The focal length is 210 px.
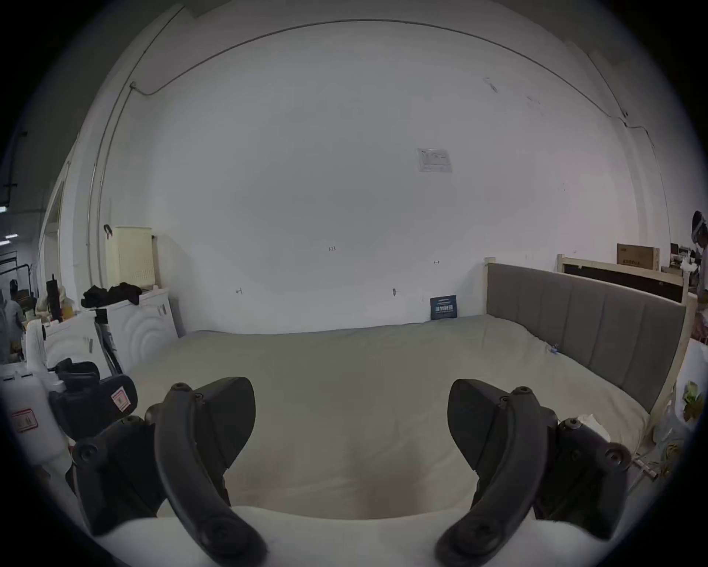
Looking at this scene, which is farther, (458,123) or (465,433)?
(458,123)

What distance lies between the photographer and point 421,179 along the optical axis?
3.630 ft

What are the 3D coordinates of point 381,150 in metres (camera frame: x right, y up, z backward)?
(0.160, 0.794, -1.084)

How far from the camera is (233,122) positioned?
103.7cm

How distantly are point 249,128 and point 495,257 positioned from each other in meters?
1.864

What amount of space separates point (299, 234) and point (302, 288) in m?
0.318

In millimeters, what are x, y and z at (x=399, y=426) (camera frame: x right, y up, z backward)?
(114, -356, -440)

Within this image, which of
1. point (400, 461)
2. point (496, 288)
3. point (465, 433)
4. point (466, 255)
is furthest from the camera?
point (466, 255)

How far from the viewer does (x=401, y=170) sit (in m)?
1.102

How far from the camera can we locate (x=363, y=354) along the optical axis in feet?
2.769

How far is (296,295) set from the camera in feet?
3.989

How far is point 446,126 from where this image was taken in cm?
103.7

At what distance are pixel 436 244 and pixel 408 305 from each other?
399 millimetres

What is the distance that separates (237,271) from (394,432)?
4.036ft

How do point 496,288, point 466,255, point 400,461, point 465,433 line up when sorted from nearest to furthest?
point 465,433 < point 400,461 < point 496,288 < point 466,255

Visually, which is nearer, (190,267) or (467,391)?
(467,391)

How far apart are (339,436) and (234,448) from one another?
47.0 centimetres

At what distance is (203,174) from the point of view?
3.606 feet

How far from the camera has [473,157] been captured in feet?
3.499

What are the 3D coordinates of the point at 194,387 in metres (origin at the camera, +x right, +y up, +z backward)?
(-0.606, -0.389, -0.578)

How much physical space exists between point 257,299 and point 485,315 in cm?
139.4

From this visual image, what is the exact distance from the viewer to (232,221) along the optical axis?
115.6 cm

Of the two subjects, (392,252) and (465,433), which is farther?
(392,252)
